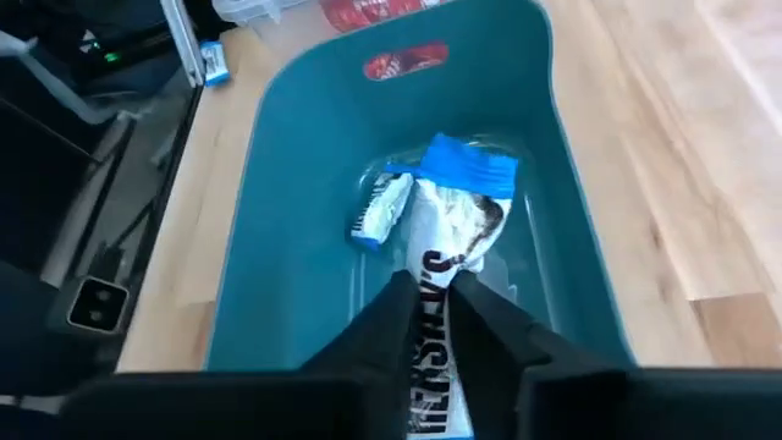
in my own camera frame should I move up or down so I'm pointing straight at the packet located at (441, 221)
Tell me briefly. Up, in the image.
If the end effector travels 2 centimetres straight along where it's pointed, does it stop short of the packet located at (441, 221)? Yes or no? no
